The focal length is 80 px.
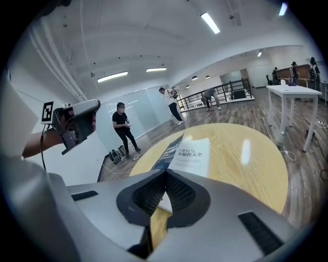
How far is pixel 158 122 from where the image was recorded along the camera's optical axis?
4.783 meters

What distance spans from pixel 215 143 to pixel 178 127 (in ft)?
8.817

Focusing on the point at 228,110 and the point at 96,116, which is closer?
the point at 228,110

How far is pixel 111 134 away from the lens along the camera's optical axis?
3239 millimetres

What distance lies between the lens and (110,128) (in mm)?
3214

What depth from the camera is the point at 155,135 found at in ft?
10.784

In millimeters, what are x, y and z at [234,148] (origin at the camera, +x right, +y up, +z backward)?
(254, -63, -225)

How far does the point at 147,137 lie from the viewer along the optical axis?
11.362 ft

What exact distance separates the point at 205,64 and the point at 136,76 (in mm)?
3780

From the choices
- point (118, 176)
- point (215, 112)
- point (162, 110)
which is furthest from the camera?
point (162, 110)

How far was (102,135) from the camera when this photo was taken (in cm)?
300.8

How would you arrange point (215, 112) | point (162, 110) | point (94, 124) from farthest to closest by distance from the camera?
point (162, 110) → point (215, 112) → point (94, 124)

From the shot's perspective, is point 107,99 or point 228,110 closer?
point 228,110

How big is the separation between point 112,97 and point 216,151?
4.325 m

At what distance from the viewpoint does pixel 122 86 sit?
3.331 m

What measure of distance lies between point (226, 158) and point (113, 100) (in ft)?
14.200

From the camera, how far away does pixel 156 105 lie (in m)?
4.667

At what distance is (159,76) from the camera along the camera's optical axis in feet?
14.897

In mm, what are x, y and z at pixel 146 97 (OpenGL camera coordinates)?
(-1087, 1990, -4247)

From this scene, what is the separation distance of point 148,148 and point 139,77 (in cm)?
398.7

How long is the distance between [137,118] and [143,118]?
0.358m

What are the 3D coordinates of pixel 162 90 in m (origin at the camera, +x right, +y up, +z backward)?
(-0.116, 1.693, -3.004)

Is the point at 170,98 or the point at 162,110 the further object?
the point at 162,110
